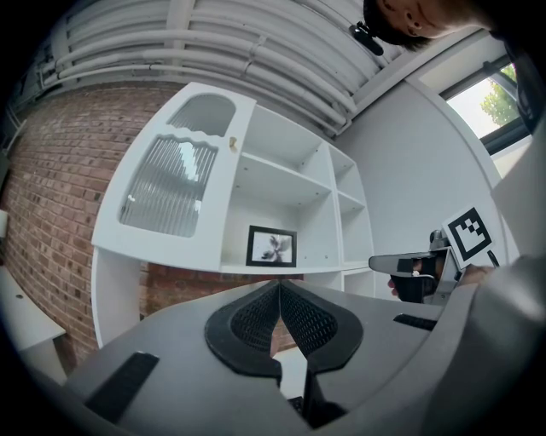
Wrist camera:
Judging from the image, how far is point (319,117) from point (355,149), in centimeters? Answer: about 48.2 cm
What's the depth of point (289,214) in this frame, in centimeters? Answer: about 67.2 cm
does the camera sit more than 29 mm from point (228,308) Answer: yep
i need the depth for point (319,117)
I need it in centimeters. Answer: about 103.4 cm
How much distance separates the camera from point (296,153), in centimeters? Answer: about 71.6 cm
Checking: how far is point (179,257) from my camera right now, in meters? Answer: about 0.213 m
